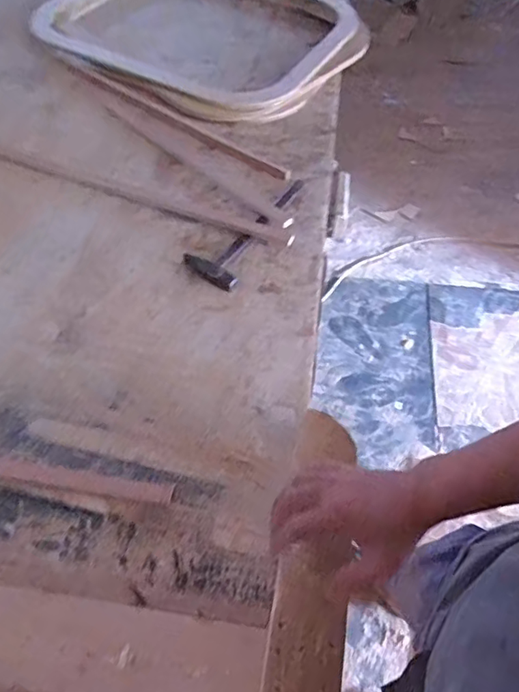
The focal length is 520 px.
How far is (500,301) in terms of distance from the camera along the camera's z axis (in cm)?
171.7

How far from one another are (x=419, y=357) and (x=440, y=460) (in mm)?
1165

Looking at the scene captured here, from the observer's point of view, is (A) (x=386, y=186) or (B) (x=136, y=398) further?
(A) (x=386, y=186)

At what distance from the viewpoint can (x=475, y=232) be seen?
6.436 ft

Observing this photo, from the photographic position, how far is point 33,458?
0.64 metres

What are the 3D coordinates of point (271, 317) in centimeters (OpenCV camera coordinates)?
(1.8, -4.3, 77.8)

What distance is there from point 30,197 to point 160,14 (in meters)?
0.63

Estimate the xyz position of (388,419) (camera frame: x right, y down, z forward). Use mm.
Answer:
(376, 213, 1504)

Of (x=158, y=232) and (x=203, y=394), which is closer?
(x=203, y=394)

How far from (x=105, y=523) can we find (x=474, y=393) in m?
1.24

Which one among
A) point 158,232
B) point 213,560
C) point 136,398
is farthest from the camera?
point 158,232

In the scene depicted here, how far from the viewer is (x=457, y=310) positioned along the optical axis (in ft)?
5.58

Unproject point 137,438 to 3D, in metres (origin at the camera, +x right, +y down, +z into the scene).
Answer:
(-0.157, 0.119, 0.666)

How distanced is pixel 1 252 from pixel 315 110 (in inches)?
26.14

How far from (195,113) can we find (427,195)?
1.33 metres

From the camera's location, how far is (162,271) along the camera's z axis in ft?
2.68

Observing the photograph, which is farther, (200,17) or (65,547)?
(200,17)

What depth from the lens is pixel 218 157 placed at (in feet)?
3.15

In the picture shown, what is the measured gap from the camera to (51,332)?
2.489ft

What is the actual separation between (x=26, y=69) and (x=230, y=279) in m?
0.75

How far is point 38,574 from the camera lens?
0.55 meters

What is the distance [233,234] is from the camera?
0.86 m

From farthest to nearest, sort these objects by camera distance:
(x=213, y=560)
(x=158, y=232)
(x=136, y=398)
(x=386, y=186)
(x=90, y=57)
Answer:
(x=386, y=186)
(x=90, y=57)
(x=158, y=232)
(x=136, y=398)
(x=213, y=560)
